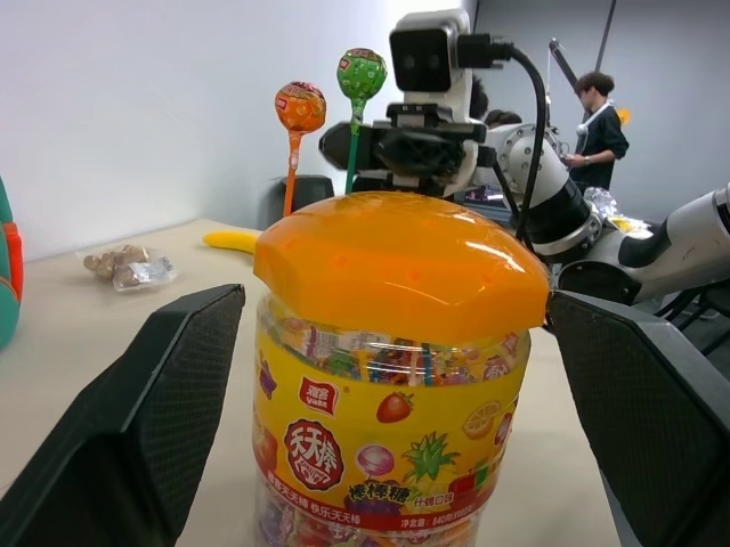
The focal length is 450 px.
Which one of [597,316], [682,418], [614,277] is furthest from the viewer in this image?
[614,277]

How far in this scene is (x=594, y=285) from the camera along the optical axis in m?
0.390

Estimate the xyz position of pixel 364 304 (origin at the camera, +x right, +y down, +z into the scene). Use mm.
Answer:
(0, 10, 153)

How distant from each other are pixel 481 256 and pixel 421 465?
82mm

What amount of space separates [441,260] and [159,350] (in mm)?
109

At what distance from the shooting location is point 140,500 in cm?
6.2

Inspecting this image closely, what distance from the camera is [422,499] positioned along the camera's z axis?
0.175 m

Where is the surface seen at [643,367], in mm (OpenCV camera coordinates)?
(43, 14, 69)

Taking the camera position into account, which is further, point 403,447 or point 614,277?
point 614,277

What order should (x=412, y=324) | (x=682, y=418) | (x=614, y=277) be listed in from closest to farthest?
(x=682, y=418), (x=412, y=324), (x=614, y=277)

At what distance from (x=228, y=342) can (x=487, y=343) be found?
0.107m

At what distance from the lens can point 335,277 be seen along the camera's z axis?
0.507ft

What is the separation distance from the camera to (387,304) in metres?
0.151

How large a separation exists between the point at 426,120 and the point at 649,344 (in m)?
0.256

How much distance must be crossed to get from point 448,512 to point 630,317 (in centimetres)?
13.8

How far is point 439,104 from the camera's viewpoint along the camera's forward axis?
30.2 centimetres

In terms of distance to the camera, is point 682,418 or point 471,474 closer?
point 682,418

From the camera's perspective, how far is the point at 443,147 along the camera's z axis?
0.866 ft

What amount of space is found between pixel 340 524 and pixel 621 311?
147 mm

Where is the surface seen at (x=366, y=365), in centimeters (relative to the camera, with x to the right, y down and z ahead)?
(0.1, 3.2, 16.1)

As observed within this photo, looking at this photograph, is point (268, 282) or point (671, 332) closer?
point (671, 332)

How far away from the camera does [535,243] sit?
16.08 inches

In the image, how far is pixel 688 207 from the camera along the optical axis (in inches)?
13.61
